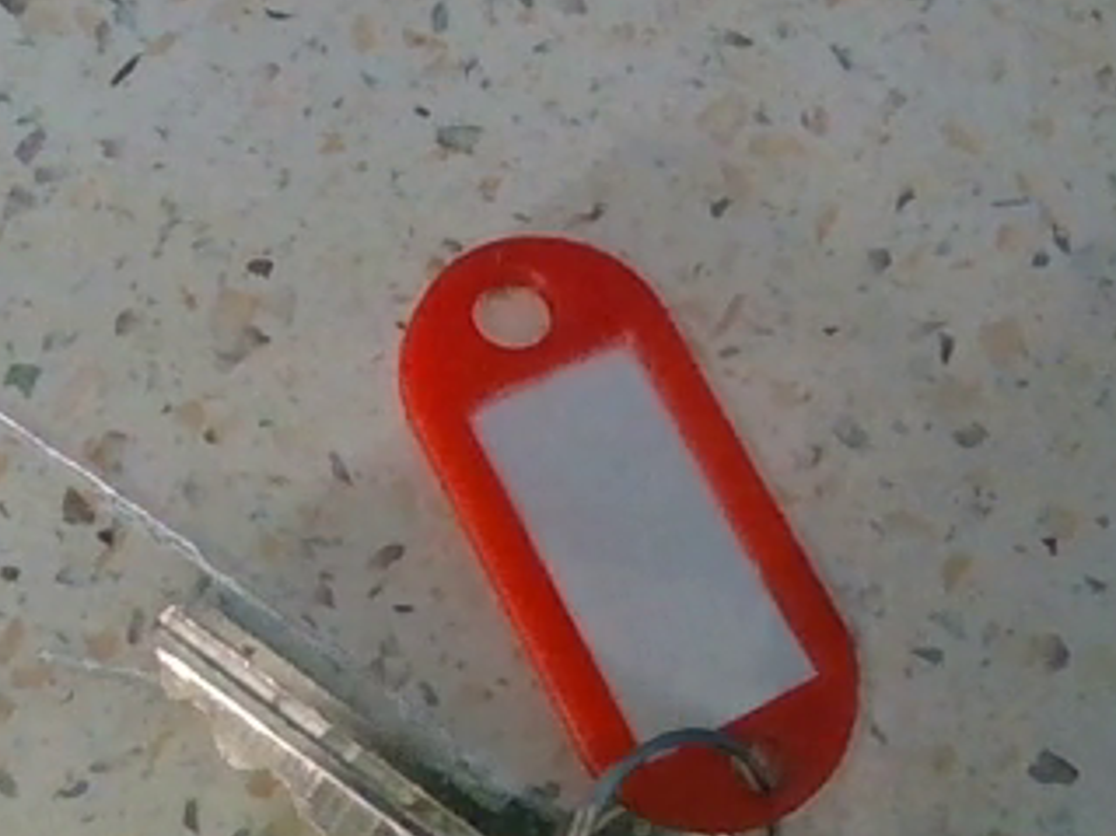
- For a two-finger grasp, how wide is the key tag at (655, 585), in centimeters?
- The key tag at (655, 585): about 2.2 centimeters.
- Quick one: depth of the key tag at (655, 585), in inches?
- Roughly 4.1 inches.
